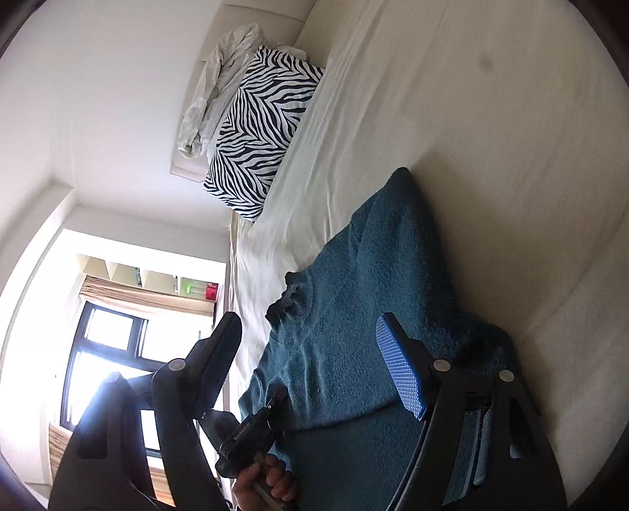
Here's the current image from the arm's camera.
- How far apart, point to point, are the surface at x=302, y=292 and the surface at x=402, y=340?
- around 25.5 cm
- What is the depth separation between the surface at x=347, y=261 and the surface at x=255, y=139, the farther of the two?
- around 42.4 cm
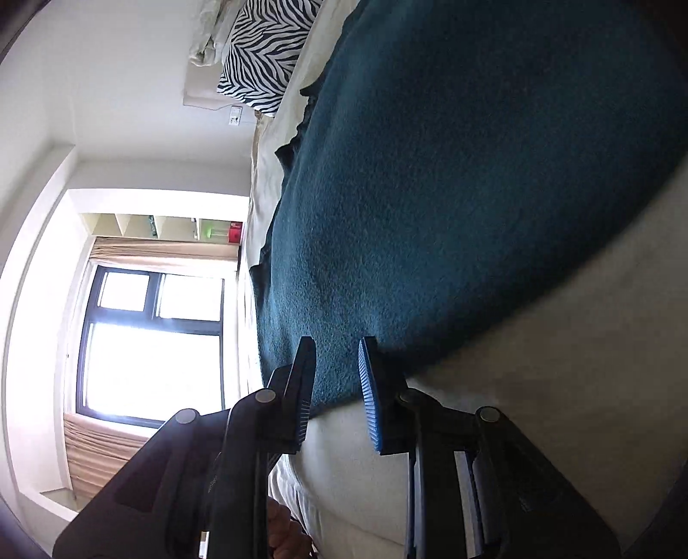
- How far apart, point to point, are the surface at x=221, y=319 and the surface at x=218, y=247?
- around 71.6 cm
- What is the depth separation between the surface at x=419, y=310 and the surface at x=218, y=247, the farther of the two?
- around 237.2 cm
